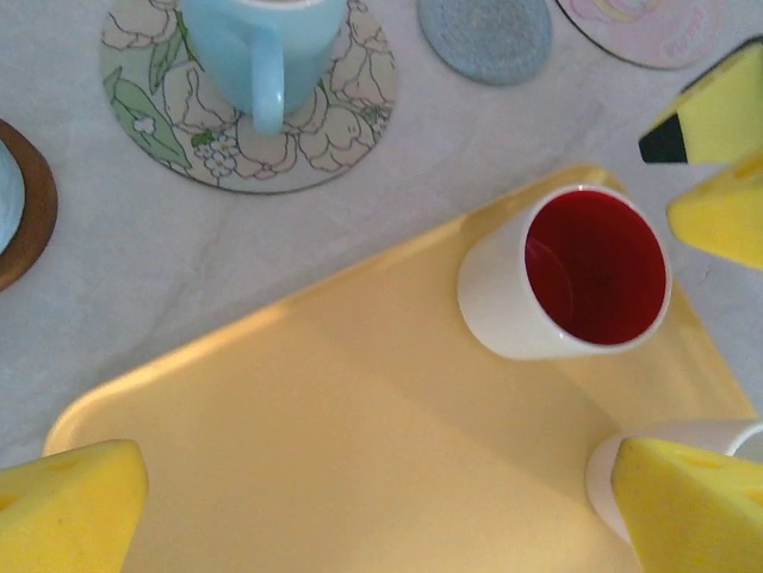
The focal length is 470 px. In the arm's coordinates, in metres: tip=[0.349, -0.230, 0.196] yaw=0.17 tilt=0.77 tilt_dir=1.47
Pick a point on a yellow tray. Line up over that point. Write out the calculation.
Yellow tray: pixel (340, 432)
Going straight down, the gripper lands at: (299, 439)
Error right in the image ≈ 0.023 m
Error up in the image ≈ 0.003 m
Image right, in the arm's axes = (cos(yaw), sin(yaw)) = (cos(0.17), sin(0.17)) = (0.986, 0.169)
Image up, in the arm's axes = (-sin(yaw), cos(yaw)) = (-0.169, 0.986)
Move = error right · image right + error up · image up = 0.023 · (0.986, 0.169) + 0.003 · (-0.169, 0.986) = (0.022, 0.007) m
Target = tip + move = (0.349, -0.230) + (0.022, 0.007) = (0.371, -0.223) m
Distance to move = √(0.022² + 0.007²) = 0.023 m
Already lined up (within 0.02 m)? 0.023 ≥ 0.02, so no
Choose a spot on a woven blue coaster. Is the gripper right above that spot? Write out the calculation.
Woven blue coaster: pixel (494, 42)
Going straight down, the gripper lands at: (299, 439)
Error right in the image ≈ 0.131 m
Error up in the image ≈ 0.274 m
Image right, in the arm's axes = (cos(yaw), sin(yaw)) = (cos(0.17), sin(0.17)) = (0.986, 0.169)
Image up, in the arm's axes = (-sin(yaw), cos(yaw)) = (-0.169, 0.986)
Move = error right · image right + error up · image up = 0.131 · (0.986, 0.169) + 0.274 · (-0.169, 0.986) = (0.083, 0.292) m
Target = tip + move = (0.349, -0.230) + (0.083, 0.292) = (0.432, 0.062) m
Distance to move = √(0.083² + 0.292²) = 0.304 m
Lined up (within 0.02 m)? 0.304 ≥ 0.02, so no
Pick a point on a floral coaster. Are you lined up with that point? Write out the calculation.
Floral coaster: pixel (168, 106)
Going straight down, the gripper lands at: (299, 439)
Error right in the image ≈ -0.084 m
Error up in the image ≈ 0.189 m
Image right, in the arm's axes = (cos(yaw), sin(yaw)) = (cos(0.17), sin(0.17)) = (0.986, 0.169)
Image up, in the arm's axes = (-sin(yaw), cos(yaw)) = (-0.169, 0.986)
Move = error right · image right + error up · image up = -0.084 · (0.986, 0.169) + 0.189 · (-0.169, 0.986) = (-0.115, 0.172) m
Target = tip + move = (0.349, -0.230) + (-0.115, 0.172) = (0.234, -0.058) m
Distance to move = √((-0.115)² + 0.172²) = 0.207 m
Lined up (within 0.02 m)? 0.207 ≥ 0.02, so no
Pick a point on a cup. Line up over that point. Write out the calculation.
Cup: pixel (568, 279)
Going straight down, the gripper lands at: (299, 439)
Error right in the image ≈ 0.166 m
Error up in the image ≈ 0.094 m
Image right, in the arm's axes = (cos(yaw), sin(yaw)) = (cos(0.17), sin(0.17)) = (0.986, 0.169)
Image up, in the arm's axes = (-sin(yaw), cos(yaw)) = (-0.169, 0.986)
Move = error right · image right + error up · image up = 0.166 · (0.986, 0.169) + 0.094 · (-0.169, 0.986) = (0.148, 0.121) m
Target = tip + move = (0.349, -0.230) + (0.148, 0.121) = (0.497, -0.109) m
Distance to move = √(0.148² + 0.121²) = 0.191 m
Already lined up (within 0.02 m)? 0.191 ≥ 0.02, so no
